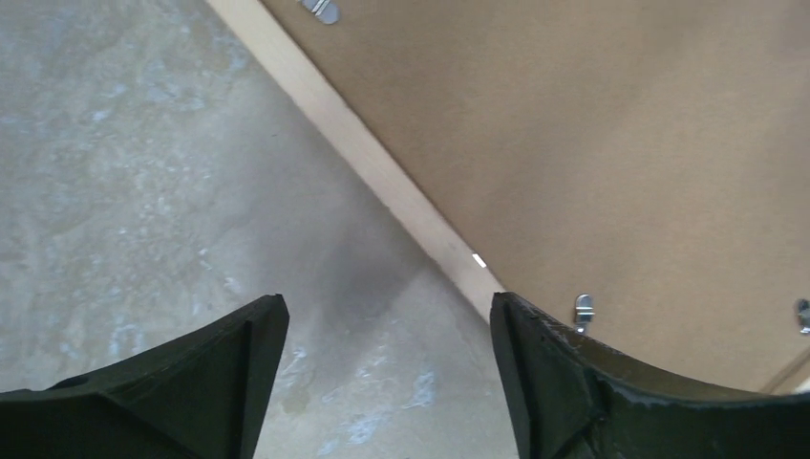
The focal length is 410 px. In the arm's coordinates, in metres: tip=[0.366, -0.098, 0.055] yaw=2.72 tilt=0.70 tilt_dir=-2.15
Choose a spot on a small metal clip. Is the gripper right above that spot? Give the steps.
Small metal clip: pixel (583, 306)
Going straight down, the gripper lands at: (382, 275)
Offset right in the picture ≈ 0.098 m
Offset up in the picture ≈ -0.018 m
Picture right, in the arm's axes = (cos(yaw), sin(yaw)) = (cos(2.72), sin(2.72)) = (-0.912, 0.409)
Picture up, in the arm's axes = (-sin(yaw), cos(yaw)) = (-0.409, -0.912)
Move = offset right × picture right + offset up × picture up = 0.098 × (-0.912, 0.409) + (-0.018) × (-0.409, -0.912) = (-0.082, 0.056) m
Target = tip + move = (0.366, -0.098) + (-0.082, 0.056) = (0.284, -0.042) m
Distance to move = √((-0.082)² + 0.056²) = 0.099 m
Lined up (within 0.02 m)? 0.099 ≥ 0.02, so no
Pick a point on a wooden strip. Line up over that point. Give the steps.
Wooden strip: pixel (350, 145)
Going straight down, the gripper lands at: (382, 275)
Offset right in the picture ≈ -0.014 m
Offset up in the picture ≈ 0.057 m
Picture right, in the arm's axes = (cos(yaw), sin(yaw)) = (cos(2.72), sin(2.72)) = (-0.912, 0.409)
Picture up, in the arm's axes = (-sin(yaw), cos(yaw)) = (-0.409, -0.912)
Move = offset right × picture right + offset up × picture up = -0.014 × (-0.912, 0.409) + 0.057 × (-0.409, -0.912) = (-0.011, -0.058) m
Target = tip + move = (0.366, -0.098) + (-0.011, -0.058) = (0.355, -0.156) m
Distance to move = √((-0.011)² + (-0.058)²) = 0.059 m
Lined up already (within 0.02 m)? 0.059 ≥ 0.02, so no
